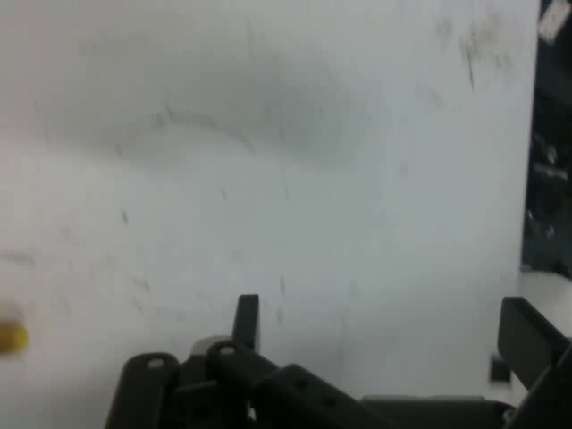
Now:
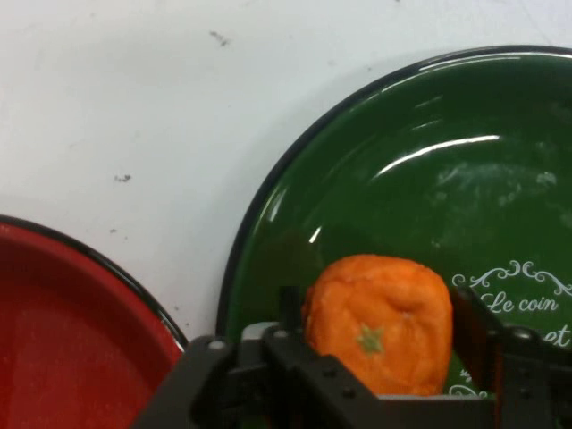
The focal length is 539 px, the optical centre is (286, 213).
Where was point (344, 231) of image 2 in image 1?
out of view
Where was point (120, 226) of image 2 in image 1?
out of view
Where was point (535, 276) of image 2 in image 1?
out of view
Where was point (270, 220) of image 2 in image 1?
out of view
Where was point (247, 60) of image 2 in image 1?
out of view
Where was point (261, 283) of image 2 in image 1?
out of view
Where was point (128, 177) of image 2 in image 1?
out of view
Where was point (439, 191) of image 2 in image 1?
out of view
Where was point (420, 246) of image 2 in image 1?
out of view
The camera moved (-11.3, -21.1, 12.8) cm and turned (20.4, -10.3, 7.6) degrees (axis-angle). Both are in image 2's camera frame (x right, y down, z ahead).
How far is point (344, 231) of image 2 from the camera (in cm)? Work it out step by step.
Match in image 1: out of view, so can't triangulate
Depth by eye ≈ 23.1 cm
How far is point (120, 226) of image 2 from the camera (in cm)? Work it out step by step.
Match in image 1: out of view, so can't triangulate
Depth by eye ≈ 24.6 cm
